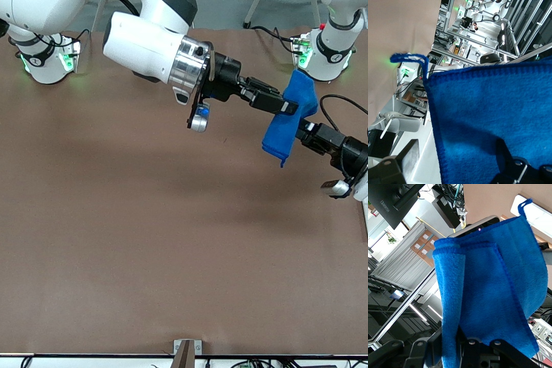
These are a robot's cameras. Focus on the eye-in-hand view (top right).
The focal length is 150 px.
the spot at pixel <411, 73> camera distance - 120.4 cm
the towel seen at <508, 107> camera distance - 13.4 cm
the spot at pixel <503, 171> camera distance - 9.7 cm
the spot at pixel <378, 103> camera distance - 84.9 cm
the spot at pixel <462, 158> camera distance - 14.8 cm
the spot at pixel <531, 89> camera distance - 12.9 cm
